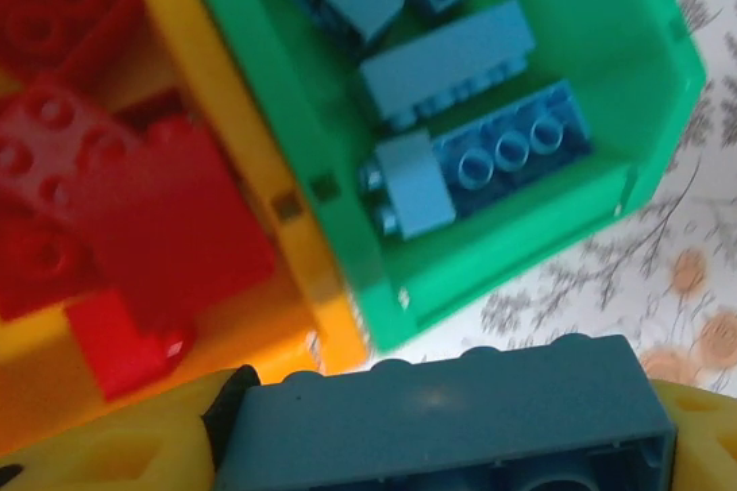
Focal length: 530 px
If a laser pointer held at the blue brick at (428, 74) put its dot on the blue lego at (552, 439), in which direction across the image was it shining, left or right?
Right.
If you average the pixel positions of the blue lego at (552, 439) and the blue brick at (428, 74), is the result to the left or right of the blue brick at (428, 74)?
Right.
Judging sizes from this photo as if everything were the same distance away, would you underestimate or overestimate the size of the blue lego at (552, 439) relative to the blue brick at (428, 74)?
Overestimate.
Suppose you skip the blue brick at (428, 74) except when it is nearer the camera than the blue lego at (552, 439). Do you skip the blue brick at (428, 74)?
Yes.
